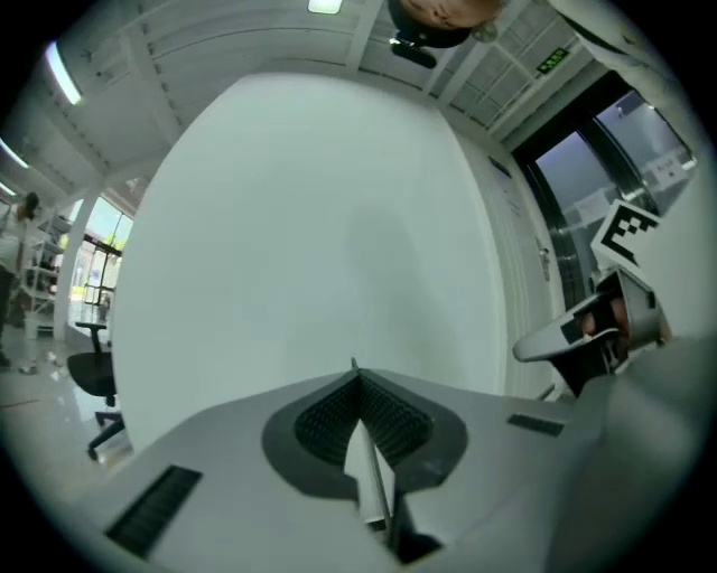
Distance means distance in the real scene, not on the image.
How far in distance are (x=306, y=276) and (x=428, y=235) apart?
422 millimetres

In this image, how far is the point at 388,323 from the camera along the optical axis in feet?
1.465

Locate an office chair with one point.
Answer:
(93, 387)

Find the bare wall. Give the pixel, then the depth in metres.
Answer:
[326,224], 0.445 metres

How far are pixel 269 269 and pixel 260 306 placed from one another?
0.093 metres

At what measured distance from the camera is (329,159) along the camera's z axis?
0.492 meters

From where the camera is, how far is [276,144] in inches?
17.56

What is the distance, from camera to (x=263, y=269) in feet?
1.252

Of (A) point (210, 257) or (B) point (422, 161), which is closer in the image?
(A) point (210, 257)

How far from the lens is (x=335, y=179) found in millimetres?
481

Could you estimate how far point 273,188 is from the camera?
420 millimetres

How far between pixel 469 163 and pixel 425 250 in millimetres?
911

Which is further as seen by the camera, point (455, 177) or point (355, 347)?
point (455, 177)

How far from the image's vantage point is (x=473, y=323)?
0.543m

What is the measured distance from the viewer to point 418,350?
1.510ft

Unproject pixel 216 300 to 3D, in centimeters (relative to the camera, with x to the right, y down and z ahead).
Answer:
(-34.8, 3.3, 33.8)

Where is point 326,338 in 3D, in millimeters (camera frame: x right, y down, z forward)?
(-82, 126, 397)

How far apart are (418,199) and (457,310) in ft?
1.389

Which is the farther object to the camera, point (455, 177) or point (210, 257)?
point (455, 177)
